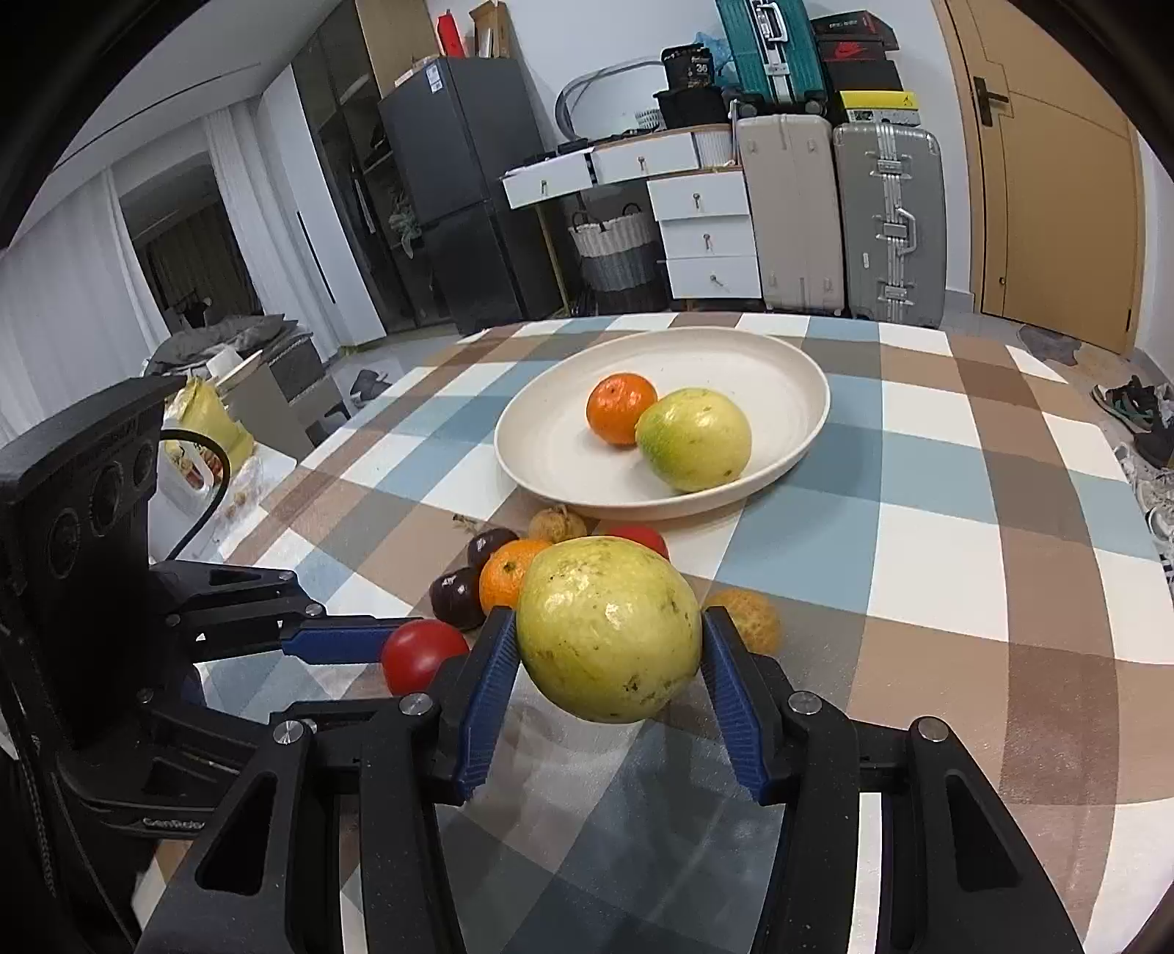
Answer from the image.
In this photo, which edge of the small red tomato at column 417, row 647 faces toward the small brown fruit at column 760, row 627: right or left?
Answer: right
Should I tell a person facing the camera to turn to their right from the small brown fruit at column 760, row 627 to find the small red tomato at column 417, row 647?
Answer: yes
